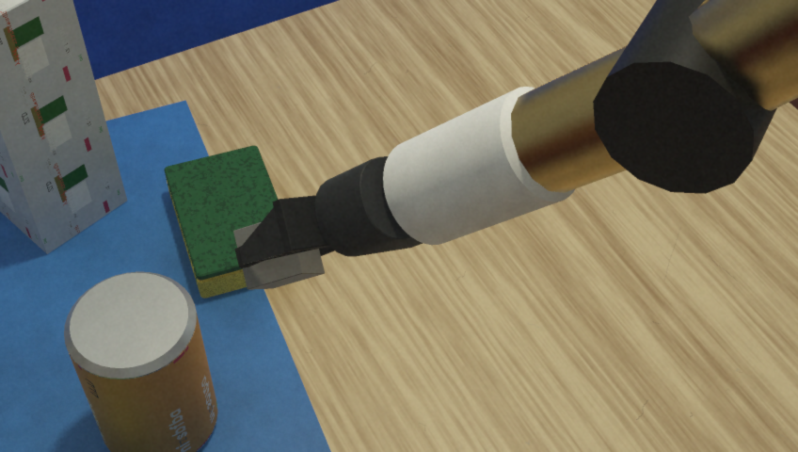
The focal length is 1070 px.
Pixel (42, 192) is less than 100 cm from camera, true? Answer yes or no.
Yes.

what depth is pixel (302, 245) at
46.4 cm.

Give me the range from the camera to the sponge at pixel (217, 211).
76.6 cm.

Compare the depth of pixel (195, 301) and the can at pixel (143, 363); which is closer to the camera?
The can at pixel (143, 363).

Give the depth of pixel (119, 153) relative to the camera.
84.1 cm.

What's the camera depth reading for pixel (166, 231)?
78.9 cm.

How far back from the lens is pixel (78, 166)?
74.9 cm.

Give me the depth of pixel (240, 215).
76.3 cm.

